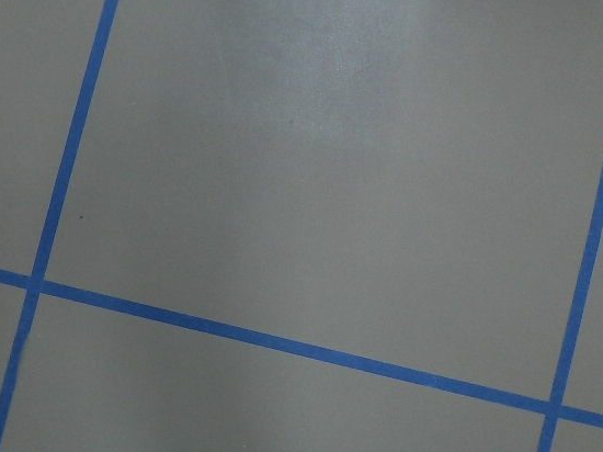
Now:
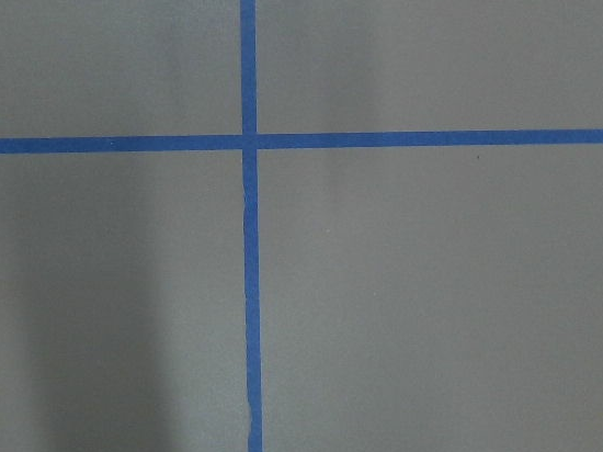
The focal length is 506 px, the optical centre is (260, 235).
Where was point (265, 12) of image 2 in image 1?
[592, 302]
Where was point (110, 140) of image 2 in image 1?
[432, 377]
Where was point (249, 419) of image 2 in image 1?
out of view
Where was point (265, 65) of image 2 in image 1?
[581, 346]
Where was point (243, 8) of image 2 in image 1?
[575, 294]
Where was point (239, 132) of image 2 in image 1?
[544, 397]
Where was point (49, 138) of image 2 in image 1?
[382, 362]
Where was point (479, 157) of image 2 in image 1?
out of view
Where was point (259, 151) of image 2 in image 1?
[557, 419]
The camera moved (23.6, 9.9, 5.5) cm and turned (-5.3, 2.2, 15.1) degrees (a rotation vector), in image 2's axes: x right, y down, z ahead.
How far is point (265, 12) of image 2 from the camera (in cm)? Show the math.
In image 1: (592, 302)
Lens distortion: small
With the camera's turn undone = (592, 302) rotated by (5.3, -2.2, -15.1) degrees = (565, 170)
Disparity in x = 565 - 265 = 300 px
Pixels from centre = 565 - 260 = 305 px
Depth = (focal length * move right - pixels from centre * move ahead) / disparity = (506 * 23.6 - 305 * 5.5) / 300 = (11941.6 - 1677.5) / 300 = 10264.1 / 300 = 34.2 cm
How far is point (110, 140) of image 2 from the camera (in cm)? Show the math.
In image 1: (432, 377)
Lens distortion: small
With the camera's turn undone = (432, 377) rotated by (5.3, -2.2, -15.1) degrees = (432, 281)
Disparity in x = 432 - 110 = 322 px
Pixels from centre = 432 - 260 = 172 px
Depth = (focal length * move right - pixels from centre * move ahead) / disparity = (506 * 23.6 - 172 * 5.5) / 322 = (11941.6 - 946) / 322 = 10995.6 / 322 = 34.1 cm
